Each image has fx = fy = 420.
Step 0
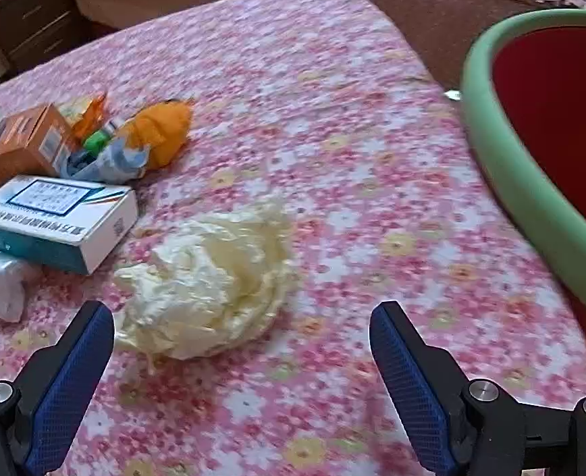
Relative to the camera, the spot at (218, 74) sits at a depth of 27.1 cm.
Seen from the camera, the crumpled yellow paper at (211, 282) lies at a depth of 13.2 cm.
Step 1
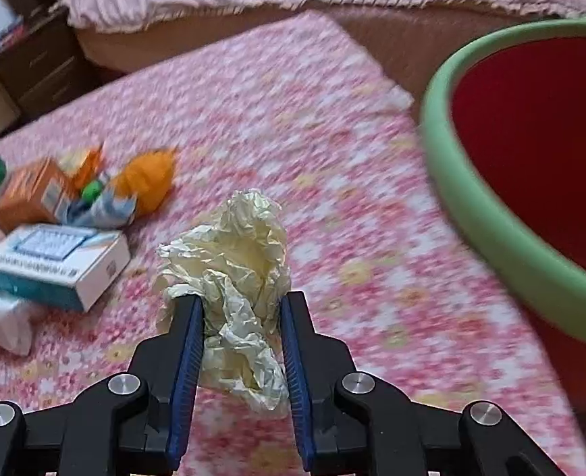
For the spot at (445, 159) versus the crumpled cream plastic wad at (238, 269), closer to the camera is the crumpled cream plastic wad at (238, 269).
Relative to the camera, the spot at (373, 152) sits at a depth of 22.3 cm.
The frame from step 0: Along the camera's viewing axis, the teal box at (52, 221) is 17.0 cm out.
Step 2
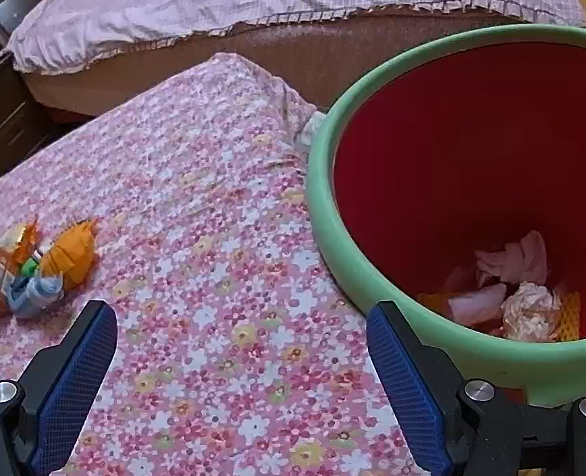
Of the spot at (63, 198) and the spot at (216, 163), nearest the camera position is the spot at (216, 163).
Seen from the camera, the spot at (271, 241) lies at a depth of 22.6 cm.
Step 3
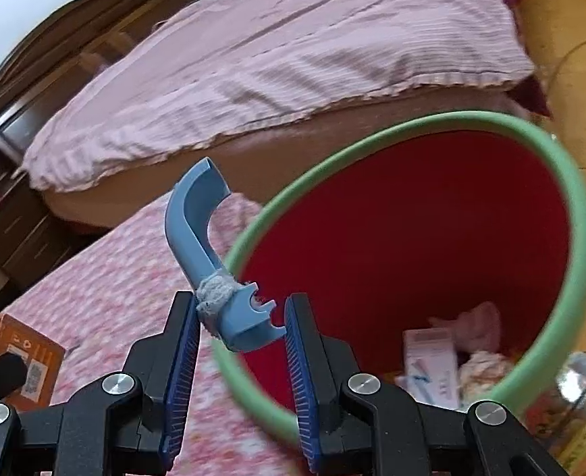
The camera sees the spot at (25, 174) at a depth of 163.0 cm.
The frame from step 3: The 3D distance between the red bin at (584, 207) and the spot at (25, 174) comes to 202.3 cm.
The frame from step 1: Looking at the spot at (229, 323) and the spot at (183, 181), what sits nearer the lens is the spot at (229, 323).
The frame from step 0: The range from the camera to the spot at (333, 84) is 23.6 cm.
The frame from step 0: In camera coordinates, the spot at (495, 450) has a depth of 6.3 cm.
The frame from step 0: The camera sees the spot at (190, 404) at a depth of 14.3 cm.
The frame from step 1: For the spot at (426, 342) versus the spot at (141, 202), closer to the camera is the spot at (426, 342).
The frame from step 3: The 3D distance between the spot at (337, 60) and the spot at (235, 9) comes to 145.6 cm.
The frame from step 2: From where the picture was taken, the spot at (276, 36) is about 70.0 cm away.
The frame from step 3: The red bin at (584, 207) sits 17.3 cm from the camera.
